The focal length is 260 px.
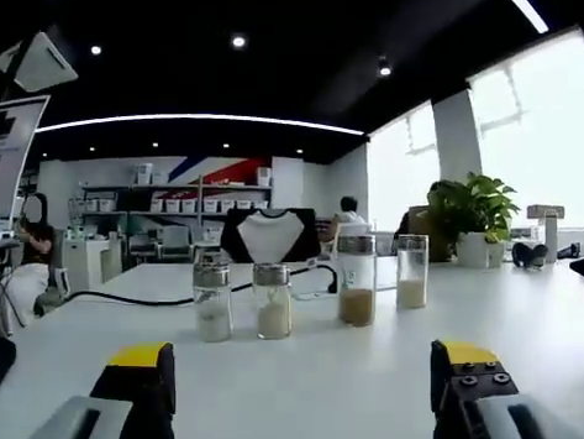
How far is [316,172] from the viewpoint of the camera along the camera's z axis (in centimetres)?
558.6

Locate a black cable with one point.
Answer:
(154, 303)

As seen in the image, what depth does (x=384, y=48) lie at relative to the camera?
230.5cm

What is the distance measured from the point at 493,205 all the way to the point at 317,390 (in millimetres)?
903

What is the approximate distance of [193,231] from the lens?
460.8 cm

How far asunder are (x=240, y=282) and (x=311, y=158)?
5.160 m

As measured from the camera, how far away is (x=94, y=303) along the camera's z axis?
33.8 centimetres

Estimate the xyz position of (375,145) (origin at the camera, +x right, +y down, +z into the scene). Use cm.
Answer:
(143.5, -129.2, 419.3)

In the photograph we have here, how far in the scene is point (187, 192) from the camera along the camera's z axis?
4.817m

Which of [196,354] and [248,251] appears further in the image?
[248,251]

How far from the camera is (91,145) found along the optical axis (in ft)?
13.322

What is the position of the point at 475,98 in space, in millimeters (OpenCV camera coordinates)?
(2046, -1405, 2149)

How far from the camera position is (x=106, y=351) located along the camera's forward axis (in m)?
0.193

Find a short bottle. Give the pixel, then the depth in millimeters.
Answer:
(211,301), 266 millimeters

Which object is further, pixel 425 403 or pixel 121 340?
pixel 121 340

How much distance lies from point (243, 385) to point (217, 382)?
2.2cm

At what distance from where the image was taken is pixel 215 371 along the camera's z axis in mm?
198

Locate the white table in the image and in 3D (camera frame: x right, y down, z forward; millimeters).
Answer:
[309,430], at (9, 131, 122)

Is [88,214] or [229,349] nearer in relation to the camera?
[229,349]

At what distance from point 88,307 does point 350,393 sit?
414 mm
